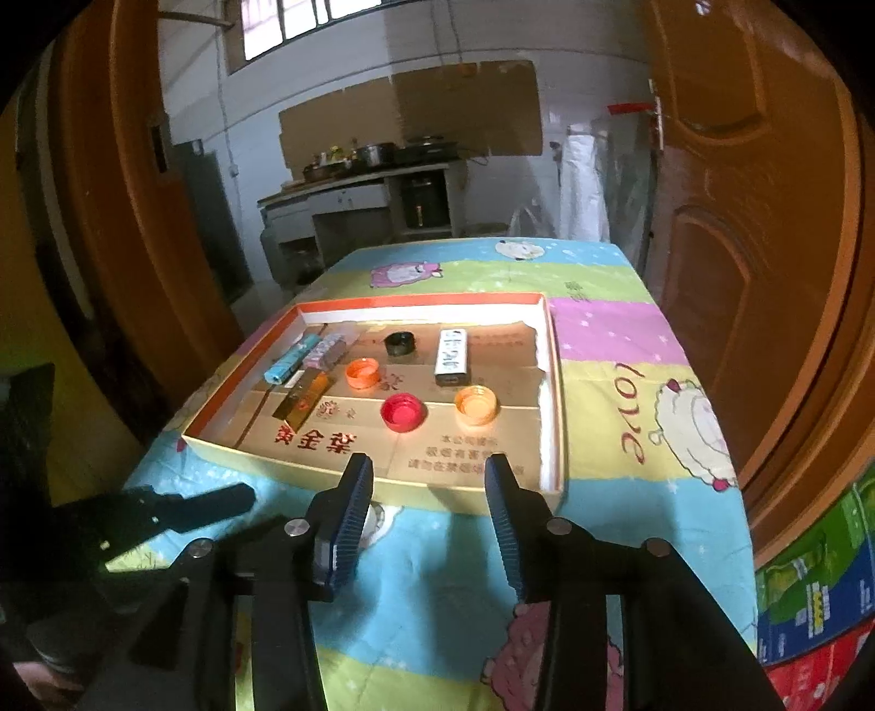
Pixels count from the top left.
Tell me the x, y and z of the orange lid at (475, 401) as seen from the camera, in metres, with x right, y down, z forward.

(0.033, 0.020, 0.249)

